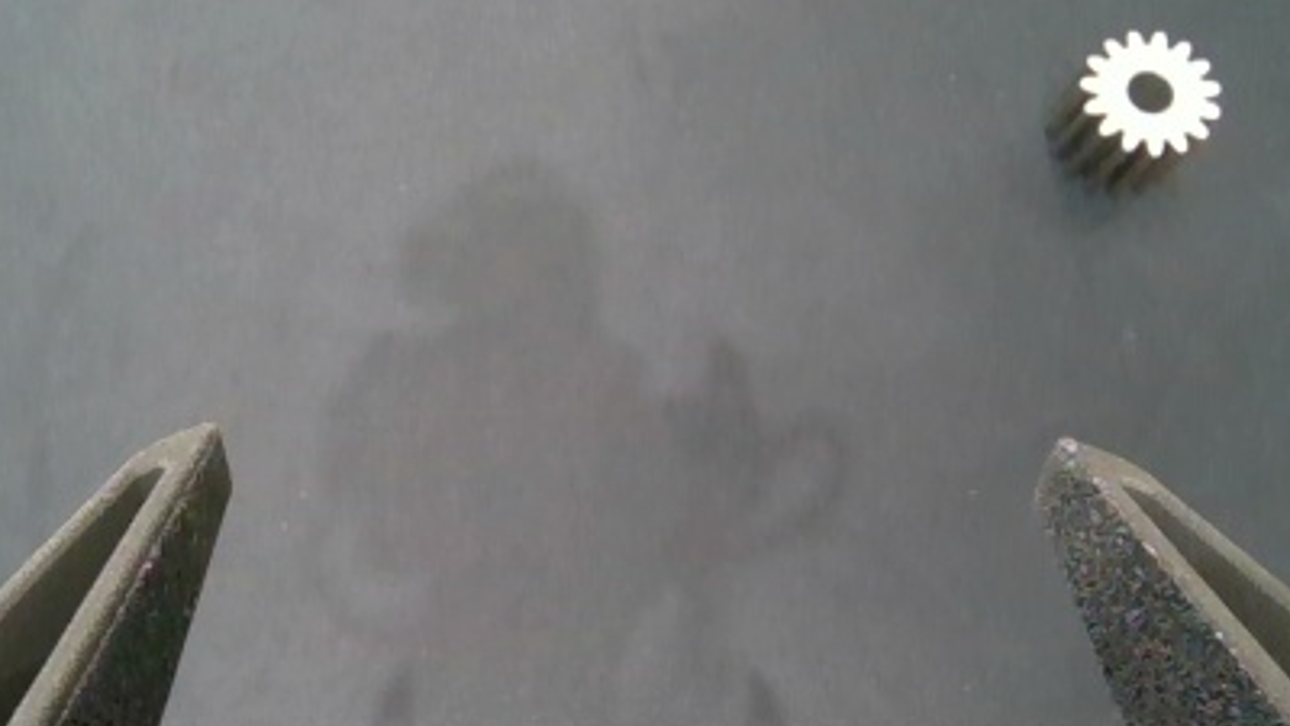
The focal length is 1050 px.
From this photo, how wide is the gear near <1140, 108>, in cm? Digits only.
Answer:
3.7
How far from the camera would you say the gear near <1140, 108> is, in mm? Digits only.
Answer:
332
